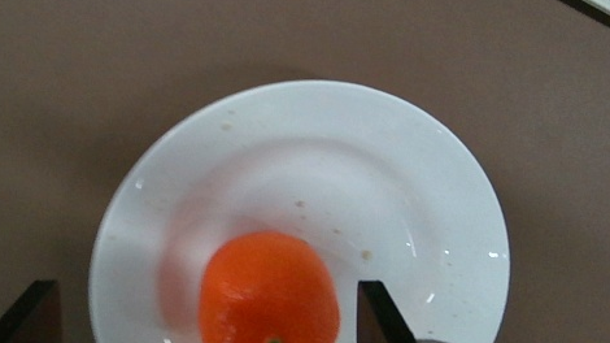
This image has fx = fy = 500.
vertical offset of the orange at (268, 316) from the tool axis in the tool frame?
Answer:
down: 1.6 inches
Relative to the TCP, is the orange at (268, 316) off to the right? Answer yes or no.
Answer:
yes
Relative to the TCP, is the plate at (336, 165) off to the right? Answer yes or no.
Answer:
yes
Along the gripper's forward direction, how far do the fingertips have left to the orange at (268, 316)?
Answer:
about 2.3 inches
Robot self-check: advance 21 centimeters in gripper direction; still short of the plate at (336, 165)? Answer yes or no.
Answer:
no
